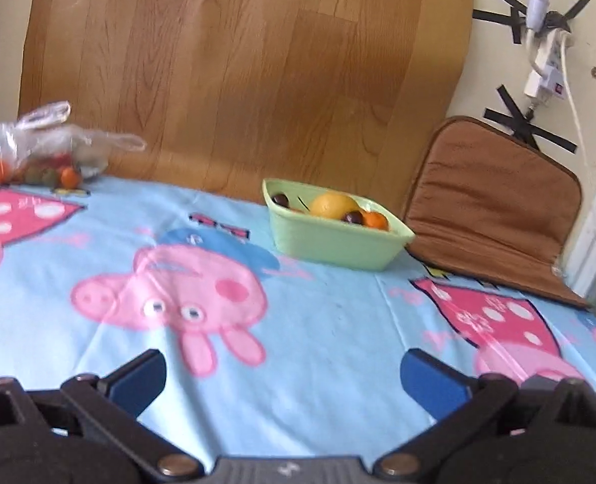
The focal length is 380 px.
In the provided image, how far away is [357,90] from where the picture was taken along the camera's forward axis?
1.793 ft

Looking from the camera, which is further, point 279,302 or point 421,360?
point 279,302

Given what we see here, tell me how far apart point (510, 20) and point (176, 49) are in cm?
57.3

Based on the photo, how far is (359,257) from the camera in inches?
16.36

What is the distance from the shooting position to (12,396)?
0.068 metres

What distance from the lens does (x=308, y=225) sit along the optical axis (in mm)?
388

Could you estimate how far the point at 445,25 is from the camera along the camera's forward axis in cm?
48.9

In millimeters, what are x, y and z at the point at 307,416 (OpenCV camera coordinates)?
(6, 107, 212)

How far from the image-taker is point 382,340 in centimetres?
30.4

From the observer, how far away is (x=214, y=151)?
597 millimetres

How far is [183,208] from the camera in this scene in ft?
1.559

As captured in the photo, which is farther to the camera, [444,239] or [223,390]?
[444,239]

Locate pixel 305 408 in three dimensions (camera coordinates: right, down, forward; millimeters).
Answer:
(5, 104, 218)

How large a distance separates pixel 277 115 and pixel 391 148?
193 mm

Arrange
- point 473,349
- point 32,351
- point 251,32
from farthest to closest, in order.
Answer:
point 251,32
point 473,349
point 32,351

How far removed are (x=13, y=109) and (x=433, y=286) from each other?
794 millimetres

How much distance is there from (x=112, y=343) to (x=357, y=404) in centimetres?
16.9

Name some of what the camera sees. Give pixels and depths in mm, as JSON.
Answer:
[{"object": "bowl", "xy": [337, 242], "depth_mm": 401}]
